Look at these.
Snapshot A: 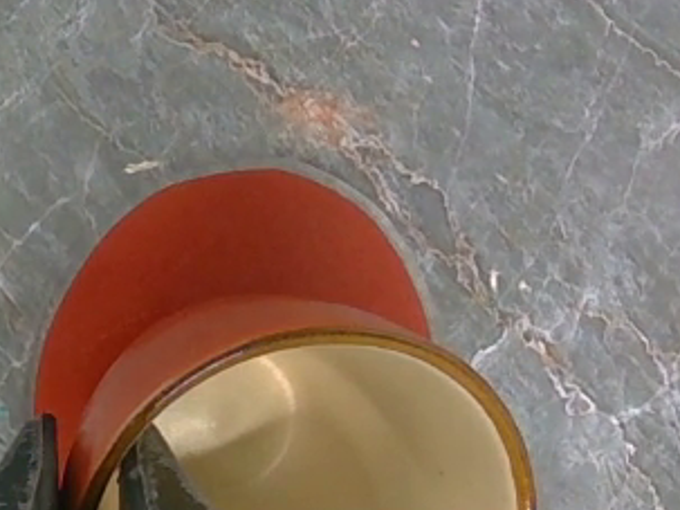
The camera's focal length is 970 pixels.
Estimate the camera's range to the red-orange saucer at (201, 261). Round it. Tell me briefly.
Approximately 0.18 m.
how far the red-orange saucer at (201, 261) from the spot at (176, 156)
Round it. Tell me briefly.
Roughly 0.02 m in a straight line.
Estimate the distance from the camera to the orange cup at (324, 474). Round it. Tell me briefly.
The camera is 0.17 m from the orange cup at (324, 474).
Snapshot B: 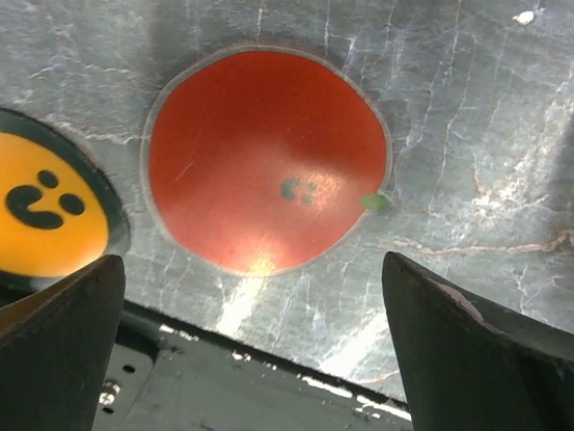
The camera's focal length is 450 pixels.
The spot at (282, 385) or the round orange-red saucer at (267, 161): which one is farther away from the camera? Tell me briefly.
Probably the spot at (282, 385).
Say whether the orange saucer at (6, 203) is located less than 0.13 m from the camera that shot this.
No.
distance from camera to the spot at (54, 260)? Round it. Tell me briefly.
About 0.18 m from the camera.
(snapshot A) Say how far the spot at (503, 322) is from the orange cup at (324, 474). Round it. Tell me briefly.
Somewhere around 0.07 m.
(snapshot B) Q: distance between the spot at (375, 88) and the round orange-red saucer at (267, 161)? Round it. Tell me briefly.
I get 0.04 m.
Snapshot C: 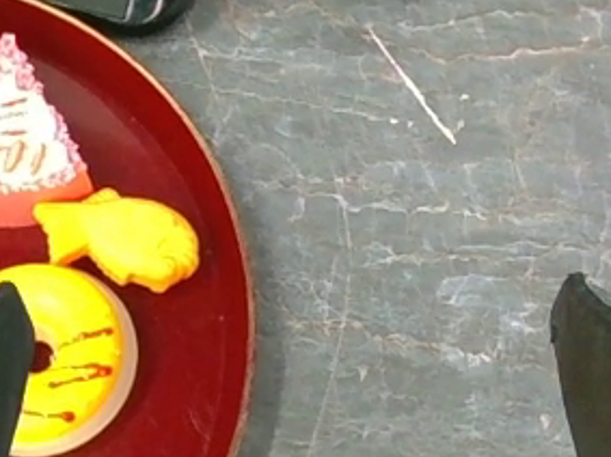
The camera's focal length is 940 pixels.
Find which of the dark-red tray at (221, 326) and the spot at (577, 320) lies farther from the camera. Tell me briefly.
Farther: the dark-red tray at (221, 326)
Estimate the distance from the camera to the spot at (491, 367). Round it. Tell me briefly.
I'd say 0.37 m.
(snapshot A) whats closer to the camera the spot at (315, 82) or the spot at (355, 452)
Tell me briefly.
The spot at (355, 452) is closer.
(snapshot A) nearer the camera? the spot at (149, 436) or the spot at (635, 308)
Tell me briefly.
The spot at (149, 436), by the look of it.
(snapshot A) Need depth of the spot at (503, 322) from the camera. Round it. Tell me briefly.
Depth: 0.22 m.
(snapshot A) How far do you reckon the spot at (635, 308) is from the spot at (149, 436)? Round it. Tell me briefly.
It comes to 0.14 m.
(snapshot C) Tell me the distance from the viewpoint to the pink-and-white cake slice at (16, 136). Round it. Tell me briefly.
Around 0.34 m.
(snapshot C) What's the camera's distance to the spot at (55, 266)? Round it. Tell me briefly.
That's 0.34 m.
